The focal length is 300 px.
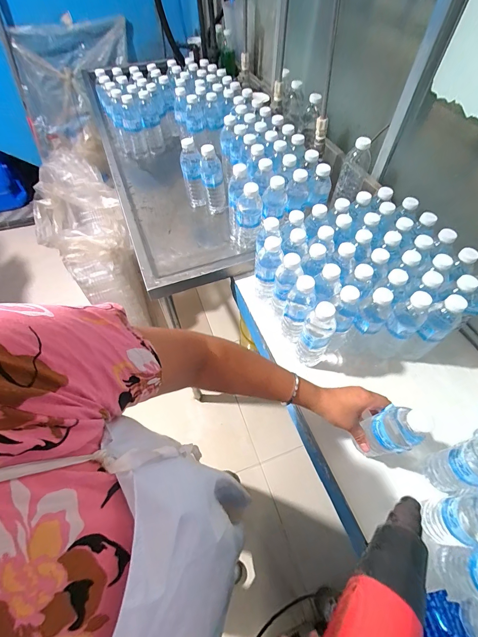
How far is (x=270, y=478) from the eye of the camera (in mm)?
1259

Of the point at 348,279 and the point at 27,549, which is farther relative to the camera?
the point at 348,279

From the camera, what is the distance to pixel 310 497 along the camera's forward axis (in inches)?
47.48

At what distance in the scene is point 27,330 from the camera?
0.606ft

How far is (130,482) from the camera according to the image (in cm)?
20.3

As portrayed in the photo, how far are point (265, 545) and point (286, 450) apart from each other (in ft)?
1.158

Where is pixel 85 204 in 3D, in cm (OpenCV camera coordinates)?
(-74.6, -55.7, 145.8)

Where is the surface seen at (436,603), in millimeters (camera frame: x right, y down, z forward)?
(280, 404, 424)

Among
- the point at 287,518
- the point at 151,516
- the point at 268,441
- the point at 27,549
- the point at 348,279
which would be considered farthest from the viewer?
the point at 268,441

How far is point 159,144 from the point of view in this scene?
105.2 centimetres

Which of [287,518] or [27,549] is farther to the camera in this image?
[287,518]

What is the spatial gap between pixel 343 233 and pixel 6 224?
101.39 inches

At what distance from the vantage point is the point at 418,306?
519 millimetres

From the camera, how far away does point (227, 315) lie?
1.803m

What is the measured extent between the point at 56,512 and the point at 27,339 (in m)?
0.101

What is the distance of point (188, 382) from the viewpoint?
15.73 inches

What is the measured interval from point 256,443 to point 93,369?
4.088ft

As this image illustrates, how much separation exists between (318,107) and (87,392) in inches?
35.64

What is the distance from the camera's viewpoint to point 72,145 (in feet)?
6.271

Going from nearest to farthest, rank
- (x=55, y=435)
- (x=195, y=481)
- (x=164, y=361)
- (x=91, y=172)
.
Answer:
(x=55, y=435) < (x=195, y=481) < (x=164, y=361) < (x=91, y=172)

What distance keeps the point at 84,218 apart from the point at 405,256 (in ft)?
4.963

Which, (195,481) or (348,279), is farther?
(348,279)

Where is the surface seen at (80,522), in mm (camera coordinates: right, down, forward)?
(-94, 120, 177)
